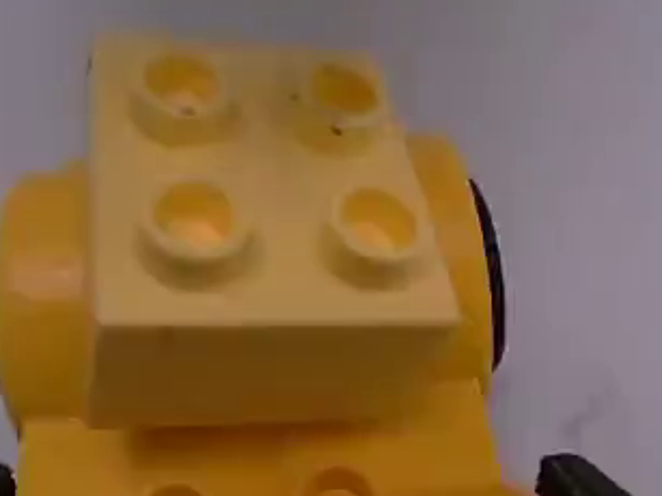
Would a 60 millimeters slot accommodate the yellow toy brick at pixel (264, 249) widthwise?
Yes

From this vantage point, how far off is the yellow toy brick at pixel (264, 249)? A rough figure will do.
76 millimeters

